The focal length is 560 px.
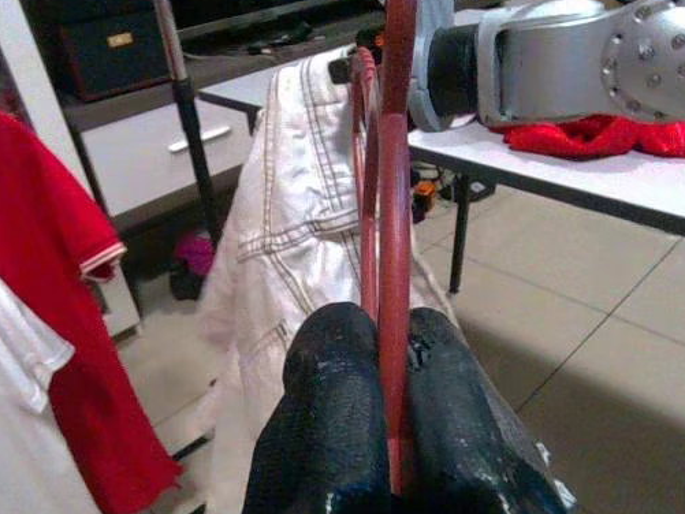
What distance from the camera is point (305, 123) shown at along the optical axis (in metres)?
0.344

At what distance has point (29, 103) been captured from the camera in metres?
1.037

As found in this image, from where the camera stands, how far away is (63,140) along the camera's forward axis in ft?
3.608

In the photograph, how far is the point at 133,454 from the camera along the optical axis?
0.766 metres

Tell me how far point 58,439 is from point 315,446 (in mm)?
728

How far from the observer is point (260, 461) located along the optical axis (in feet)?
0.211

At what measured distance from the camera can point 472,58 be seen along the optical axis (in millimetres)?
285

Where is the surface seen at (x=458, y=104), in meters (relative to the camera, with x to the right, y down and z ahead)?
(0.061, -0.080, 0.297)

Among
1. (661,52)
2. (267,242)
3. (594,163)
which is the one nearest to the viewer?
(661,52)

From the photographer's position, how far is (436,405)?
0.066m

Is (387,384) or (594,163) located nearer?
(387,384)

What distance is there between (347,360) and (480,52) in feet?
0.817

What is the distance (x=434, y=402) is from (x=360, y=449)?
0.012 metres

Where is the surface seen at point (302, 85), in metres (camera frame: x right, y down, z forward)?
(-0.025, -0.105, 0.343)

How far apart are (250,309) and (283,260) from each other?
44 mm

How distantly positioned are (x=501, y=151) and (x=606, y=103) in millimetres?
314

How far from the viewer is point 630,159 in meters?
0.534

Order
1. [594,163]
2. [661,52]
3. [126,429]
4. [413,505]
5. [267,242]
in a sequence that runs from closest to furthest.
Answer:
[413,505] < [661,52] < [267,242] < [594,163] < [126,429]

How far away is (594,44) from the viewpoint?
0.839 ft

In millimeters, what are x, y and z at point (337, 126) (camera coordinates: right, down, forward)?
(-4, -79, 339)

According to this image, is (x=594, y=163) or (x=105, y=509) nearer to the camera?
(x=594, y=163)

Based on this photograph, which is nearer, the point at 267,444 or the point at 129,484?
the point at 267,444

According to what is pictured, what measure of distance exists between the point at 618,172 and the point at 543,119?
0.906ft
